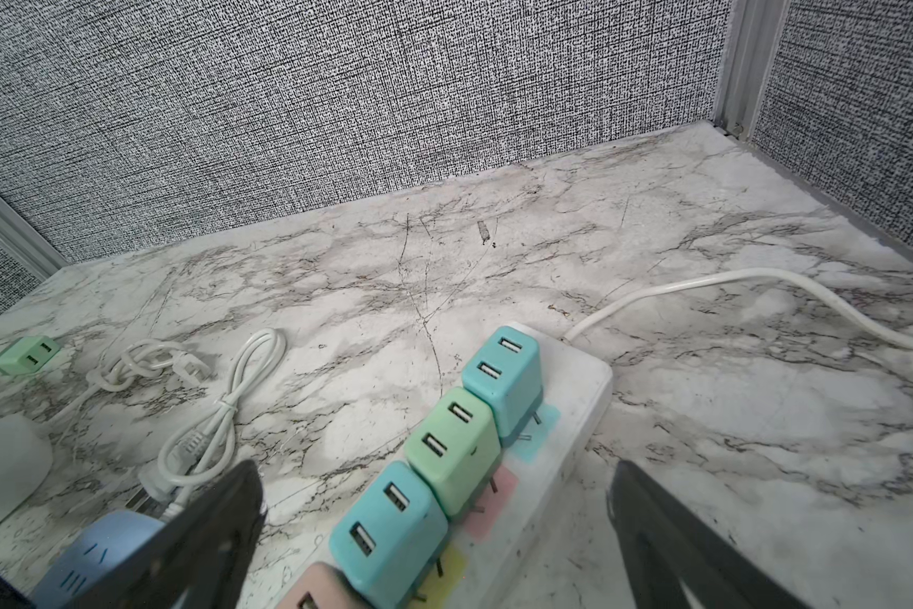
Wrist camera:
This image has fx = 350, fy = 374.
[INFO] vertical aim offset for the long white power strip at (493, 537), gripper frame: 8.8cm down
[INFO] left or right from the jaws to the long white power strip at (493, 537): right
[INFO] the long white power strip at (493, 537) distance along gripper axis: 3.7cm
